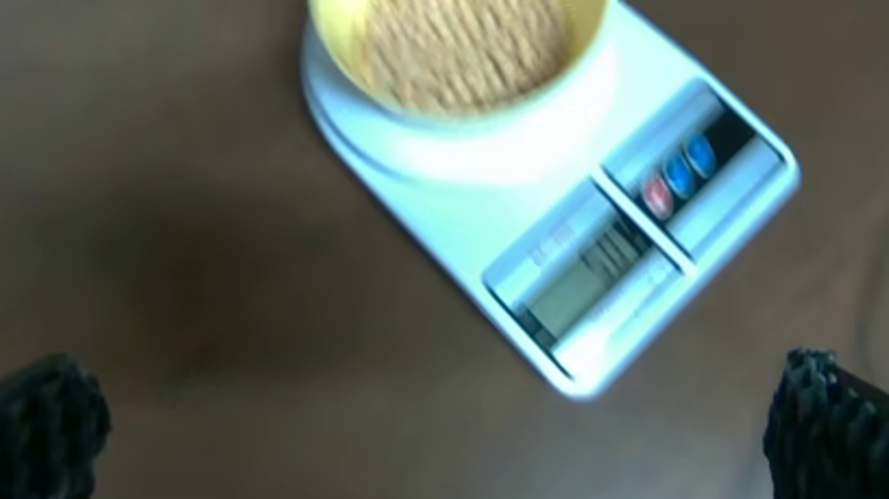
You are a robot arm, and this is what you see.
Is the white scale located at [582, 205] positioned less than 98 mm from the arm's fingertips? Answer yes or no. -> No
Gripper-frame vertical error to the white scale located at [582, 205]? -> Down by 82 mm
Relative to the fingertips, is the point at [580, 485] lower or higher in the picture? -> Lower
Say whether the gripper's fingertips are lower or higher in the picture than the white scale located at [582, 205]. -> Lower
